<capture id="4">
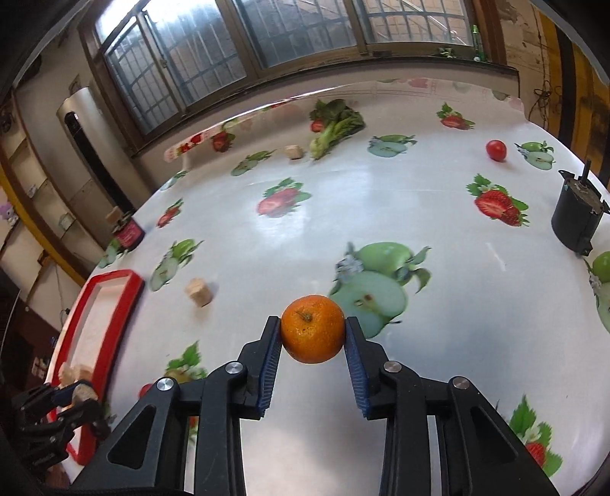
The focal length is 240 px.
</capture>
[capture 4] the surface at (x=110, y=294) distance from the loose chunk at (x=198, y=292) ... 25.8 cm
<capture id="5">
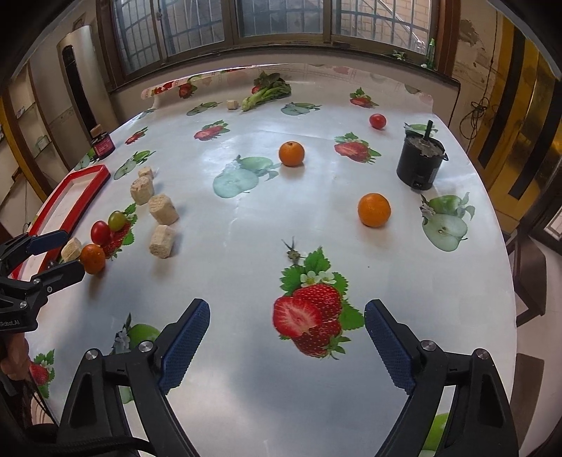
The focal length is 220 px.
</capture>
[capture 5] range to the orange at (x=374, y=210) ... 19.8 cm
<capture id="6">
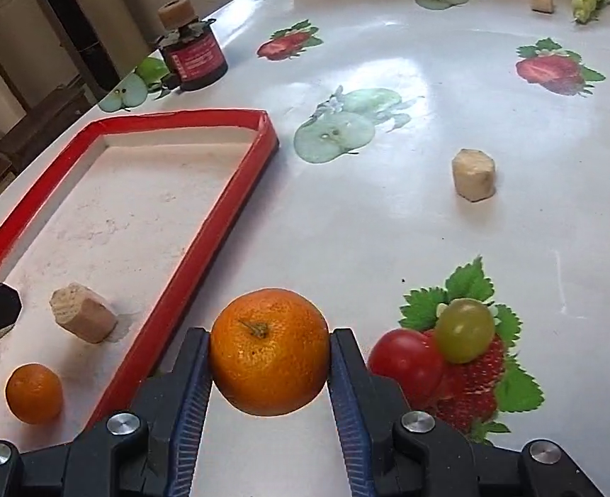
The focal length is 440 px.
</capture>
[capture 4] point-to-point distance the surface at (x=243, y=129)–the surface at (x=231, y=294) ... 43.8 cm
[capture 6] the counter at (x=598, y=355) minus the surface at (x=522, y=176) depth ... -7.3 cm
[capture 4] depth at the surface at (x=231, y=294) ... 21.7 cm
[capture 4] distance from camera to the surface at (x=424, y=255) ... 18.2 cm
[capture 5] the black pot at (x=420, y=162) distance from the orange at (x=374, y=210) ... 10.7 cm
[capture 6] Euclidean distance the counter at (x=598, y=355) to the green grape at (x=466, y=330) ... 6.8 cm
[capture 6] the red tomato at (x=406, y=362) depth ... 16.2 cm
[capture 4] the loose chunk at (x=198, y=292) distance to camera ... 20.5 cm
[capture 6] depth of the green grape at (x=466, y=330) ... 16.8 cm
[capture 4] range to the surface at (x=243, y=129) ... 47.5 cm
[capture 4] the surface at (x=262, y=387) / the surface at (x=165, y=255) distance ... 31.8 cm
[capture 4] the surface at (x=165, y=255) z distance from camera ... 30.7 cm
